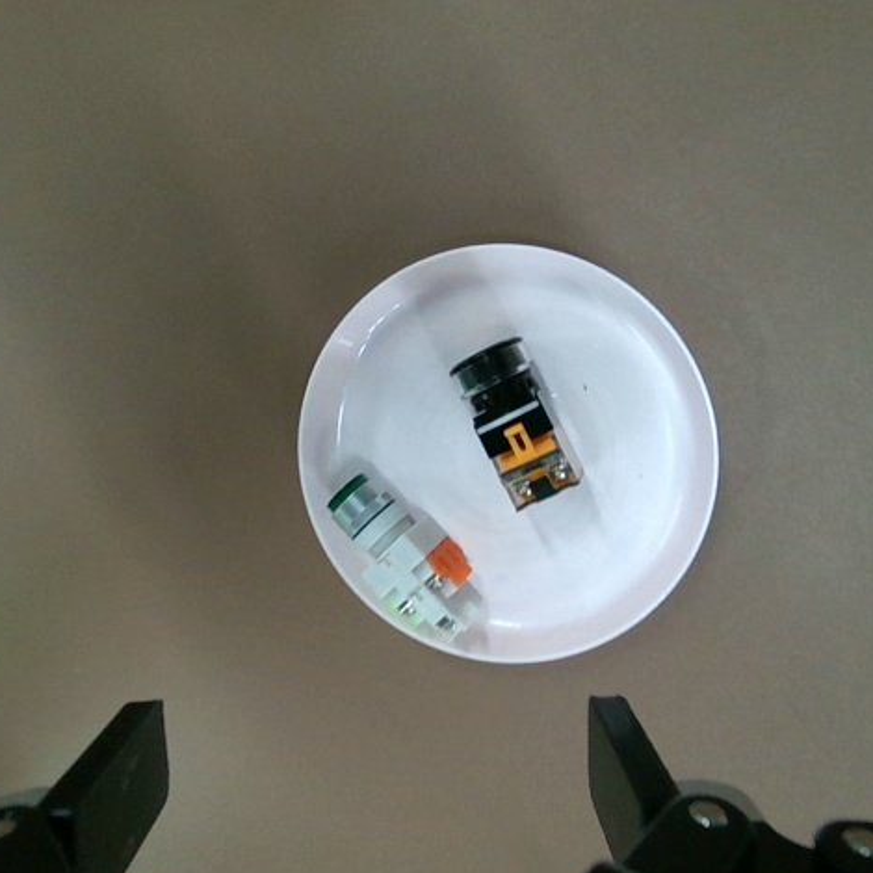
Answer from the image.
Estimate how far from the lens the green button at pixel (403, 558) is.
The estimated depth of the green button at pixel (403, 558) from the camera is 31.4 centimetres.
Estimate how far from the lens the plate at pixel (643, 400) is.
The estimated depth of the plate at pixel (643, 400) from the camera is 30.6 centimetres.
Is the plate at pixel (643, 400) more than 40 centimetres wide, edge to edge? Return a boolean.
False
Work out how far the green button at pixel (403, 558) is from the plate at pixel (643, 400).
The green button at pixel (403, 558) and the plate at pixel (643, 400) sit about 12.3 centimetres from each other.
